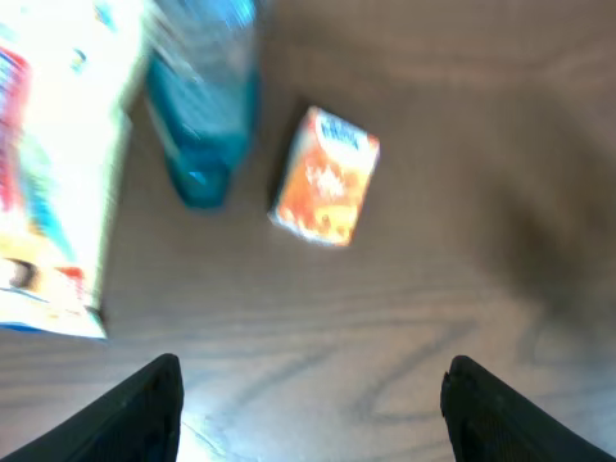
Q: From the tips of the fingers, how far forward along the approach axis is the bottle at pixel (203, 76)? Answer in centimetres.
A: 8.0cm
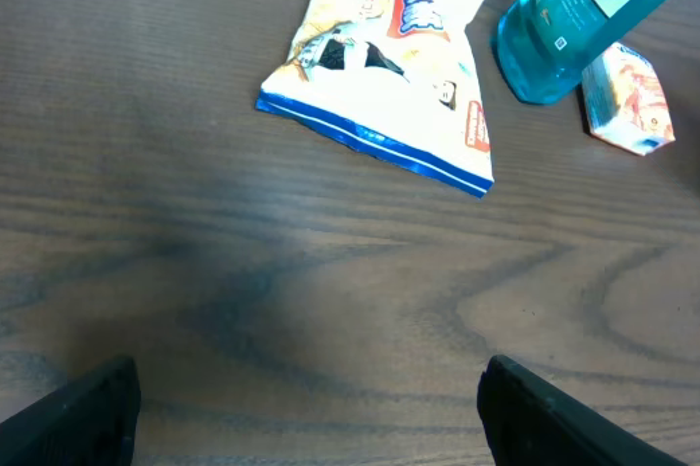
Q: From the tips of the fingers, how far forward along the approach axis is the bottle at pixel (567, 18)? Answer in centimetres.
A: 21.6cm
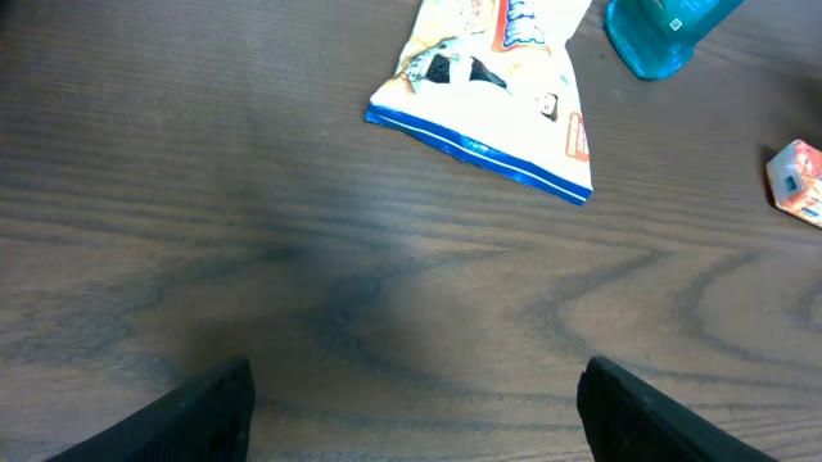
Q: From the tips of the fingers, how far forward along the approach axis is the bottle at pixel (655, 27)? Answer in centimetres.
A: 26.8cm
